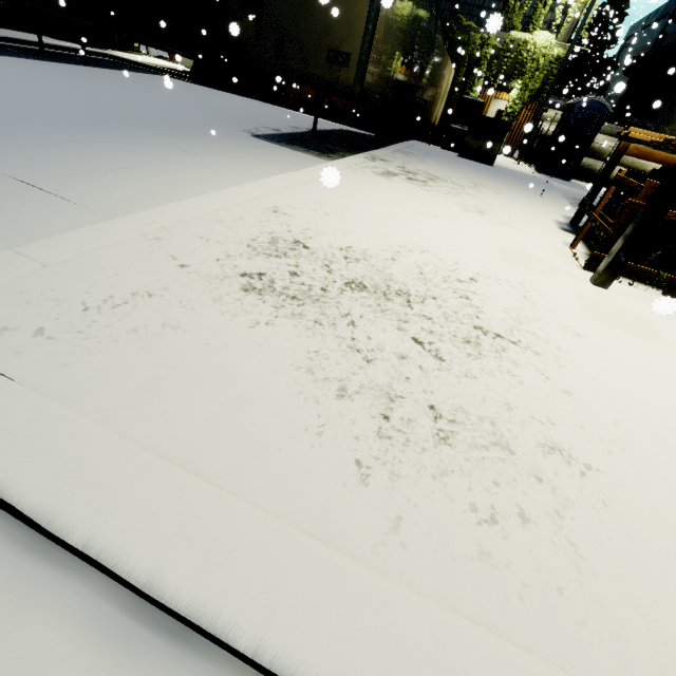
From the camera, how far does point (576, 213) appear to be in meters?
6.77

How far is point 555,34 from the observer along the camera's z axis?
16312 mm

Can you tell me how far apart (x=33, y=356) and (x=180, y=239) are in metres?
1.57

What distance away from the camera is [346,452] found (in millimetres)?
1601

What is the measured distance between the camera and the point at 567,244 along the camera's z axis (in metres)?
5.56

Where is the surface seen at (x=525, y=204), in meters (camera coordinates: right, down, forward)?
(4.22, -3.01, 7.61)

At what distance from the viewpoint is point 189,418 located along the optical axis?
156 cm

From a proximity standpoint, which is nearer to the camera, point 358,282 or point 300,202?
point 358,282

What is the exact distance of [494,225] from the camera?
18.2 feet

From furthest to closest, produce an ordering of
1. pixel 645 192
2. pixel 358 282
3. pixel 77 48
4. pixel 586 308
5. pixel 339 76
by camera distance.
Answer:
pixel 77 48 > pixel 339 76 > pixel 645 192 > pixel 586 308 > pixel 358 282

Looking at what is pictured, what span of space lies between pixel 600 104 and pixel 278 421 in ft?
60.9

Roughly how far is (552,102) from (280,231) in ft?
106

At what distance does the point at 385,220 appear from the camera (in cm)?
456

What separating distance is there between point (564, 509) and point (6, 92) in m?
11.2

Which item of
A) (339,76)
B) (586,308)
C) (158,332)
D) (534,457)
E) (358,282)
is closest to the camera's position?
(534,457)

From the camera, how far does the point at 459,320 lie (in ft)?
9.18

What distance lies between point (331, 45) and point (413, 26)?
3.58 meters

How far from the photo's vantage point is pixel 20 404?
141 centimetres

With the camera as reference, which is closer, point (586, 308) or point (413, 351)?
point (413, 351)

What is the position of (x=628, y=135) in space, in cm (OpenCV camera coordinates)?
(432, -300, 502)

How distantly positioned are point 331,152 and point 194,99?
6.37m

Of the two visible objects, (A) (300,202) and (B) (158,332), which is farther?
(A) (300,202)

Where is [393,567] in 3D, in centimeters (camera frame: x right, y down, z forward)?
(21, 85, 125)
